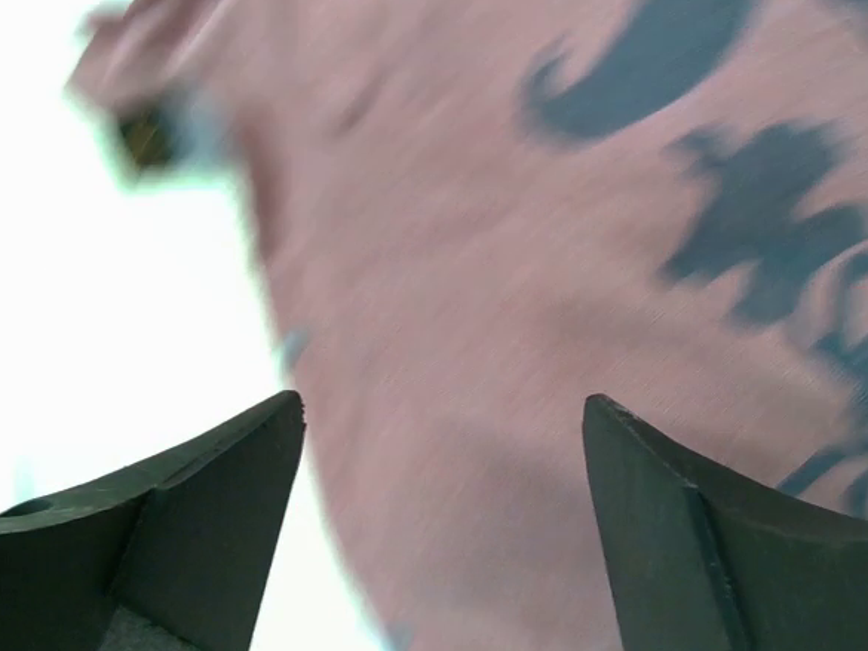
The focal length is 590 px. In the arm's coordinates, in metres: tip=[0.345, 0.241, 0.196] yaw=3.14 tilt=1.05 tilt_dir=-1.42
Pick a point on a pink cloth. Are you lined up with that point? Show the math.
Pink cloth: pixel (569, 278)
Going straight down, the gripper lands at: (504, 413)
Offset right in the picture ≈ 0.029 m
Offset up in the picture ≈ 0.056 m
Picture right, in the arm's axes = (cos(yaw), sin(yaw)) = (cos(3.14), sin(3.14)) = (-1.000, 0.002)
Picture up, in the arm's axes = (-sin(yaw), cos(yaw)) = (-0.002, -1.000)
Move = offset right · picture right + offset up · picture up = 0.029 · (-1.000, 0.002) + 0.056 · (-0.002, -1.000) = (-0.029, -0.056) m
New position = tip + move = (0.345, 0.241) + (-0.029, -0.056) = (0.316, 0.185) m
Length of the move = √((-0.029)² + (-0.056)²) = 0.063 m
Lined up (within 0.02 m)? 0.063 ≥ 0.02, so no
